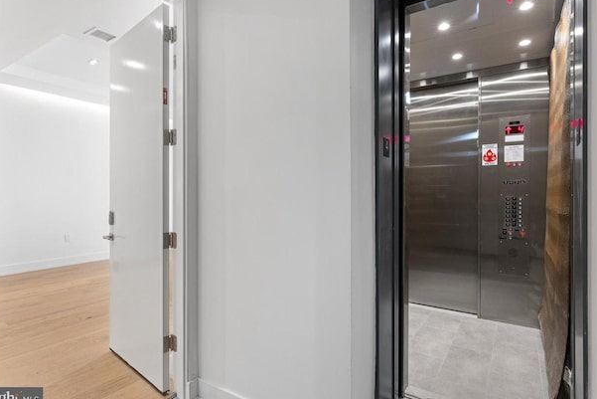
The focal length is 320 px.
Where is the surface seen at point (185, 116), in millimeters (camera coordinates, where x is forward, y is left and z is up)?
(2022, 713, 518)

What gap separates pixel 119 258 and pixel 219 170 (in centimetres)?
122

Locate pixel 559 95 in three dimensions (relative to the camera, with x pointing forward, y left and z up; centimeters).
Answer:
(227, -180, 72)

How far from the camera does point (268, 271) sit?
5.79 feet

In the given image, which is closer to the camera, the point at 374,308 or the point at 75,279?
the point at 374,308

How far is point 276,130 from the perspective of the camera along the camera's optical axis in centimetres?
173

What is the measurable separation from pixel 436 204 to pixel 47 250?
240 inches

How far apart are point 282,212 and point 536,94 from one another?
2992 mm

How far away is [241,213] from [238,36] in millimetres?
1031

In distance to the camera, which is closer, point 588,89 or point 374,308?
point 588,89

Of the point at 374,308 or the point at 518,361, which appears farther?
the point at 518,361

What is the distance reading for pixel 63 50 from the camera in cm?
408

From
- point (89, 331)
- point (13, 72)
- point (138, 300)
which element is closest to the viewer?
point (138, 300)

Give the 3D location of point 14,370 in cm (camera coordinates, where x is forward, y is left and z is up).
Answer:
(234, 208, -125)

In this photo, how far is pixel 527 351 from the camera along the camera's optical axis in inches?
109

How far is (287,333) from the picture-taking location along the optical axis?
169 cm

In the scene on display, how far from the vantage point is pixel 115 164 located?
8.44 feet

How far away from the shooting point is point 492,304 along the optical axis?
11.2 ft

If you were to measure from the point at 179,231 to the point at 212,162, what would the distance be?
48 centimetres

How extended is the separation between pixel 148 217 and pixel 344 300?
1428mm

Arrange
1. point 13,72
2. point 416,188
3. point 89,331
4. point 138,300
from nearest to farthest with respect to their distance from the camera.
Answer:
point 138,300
point 89,331
point 416,188
point 13,72

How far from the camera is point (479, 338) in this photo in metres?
3.01

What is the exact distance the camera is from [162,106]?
2.07 meters
